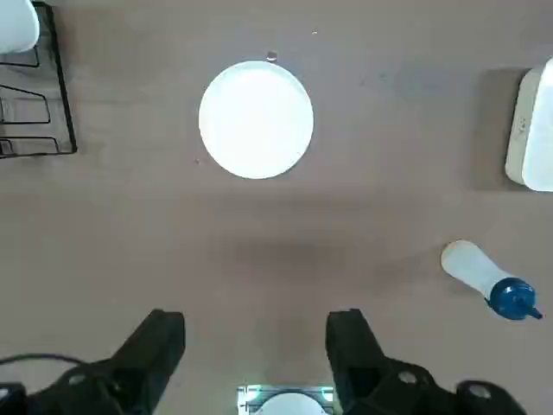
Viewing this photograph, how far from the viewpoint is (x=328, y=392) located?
0.688m

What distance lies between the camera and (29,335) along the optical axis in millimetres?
660

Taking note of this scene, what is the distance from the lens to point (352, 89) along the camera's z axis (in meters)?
0.544

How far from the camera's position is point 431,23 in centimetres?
51.9

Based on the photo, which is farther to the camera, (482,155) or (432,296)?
(432,296)

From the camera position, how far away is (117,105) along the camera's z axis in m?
0.551

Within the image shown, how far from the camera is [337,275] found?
0.624 meters

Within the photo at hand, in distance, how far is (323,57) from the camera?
53.2 centimetres

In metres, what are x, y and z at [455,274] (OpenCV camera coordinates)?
(0.307, 0.110, 0.577)

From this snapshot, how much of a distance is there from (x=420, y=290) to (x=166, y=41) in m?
0.623

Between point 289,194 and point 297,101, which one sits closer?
point 297,101

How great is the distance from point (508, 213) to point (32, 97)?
0.843m

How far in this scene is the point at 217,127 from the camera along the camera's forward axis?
0.551 meters

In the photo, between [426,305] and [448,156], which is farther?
[426,305]

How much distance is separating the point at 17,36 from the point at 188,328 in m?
0.538

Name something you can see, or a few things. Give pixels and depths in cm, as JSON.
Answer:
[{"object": "bottle", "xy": [475, 270], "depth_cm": 52.7}, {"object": "plate", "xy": [256, 119], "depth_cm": 54.9}]

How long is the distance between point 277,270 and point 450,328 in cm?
36.1

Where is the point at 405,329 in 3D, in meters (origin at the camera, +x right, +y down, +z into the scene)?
(0.248, 0.233, 0.652)
